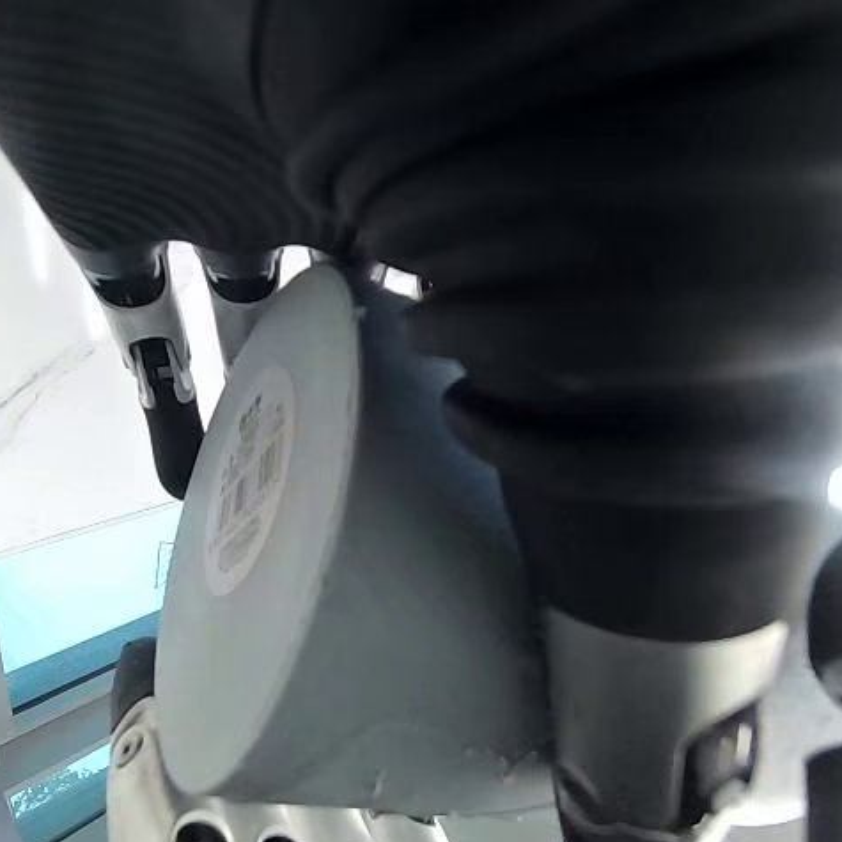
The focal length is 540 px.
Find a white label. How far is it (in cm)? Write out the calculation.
Position in the image: (259, 442)
Edges: (222, 594), (277, 367)
Size in pixels = sqrt((277 - 222)**2 + (594 - 367)**2) = 234 px
Physical size ~ 4.3 cm
Distance from the camera = focal length * physical size / size in pixels = 540 * 4.3 / 234 = 9.9 cm
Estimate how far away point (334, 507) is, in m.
0.071
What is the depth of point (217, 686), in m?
0.087
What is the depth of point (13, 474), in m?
0.675
